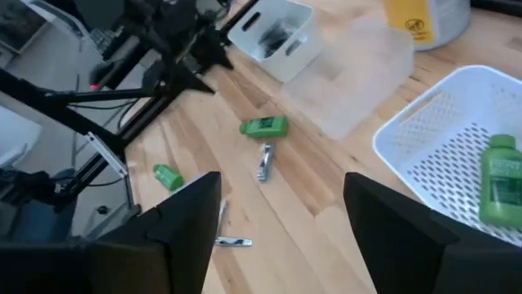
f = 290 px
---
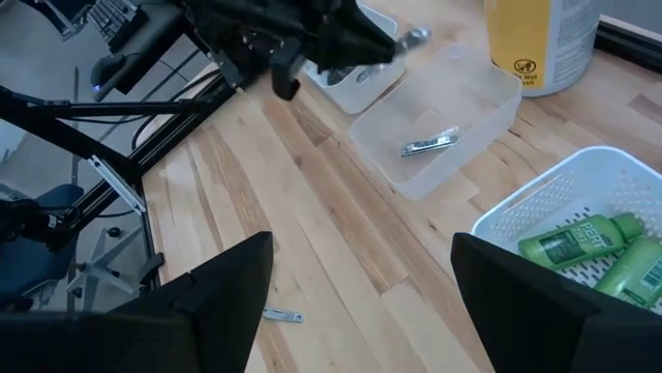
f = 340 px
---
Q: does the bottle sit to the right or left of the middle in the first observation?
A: right
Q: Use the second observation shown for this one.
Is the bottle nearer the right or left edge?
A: right
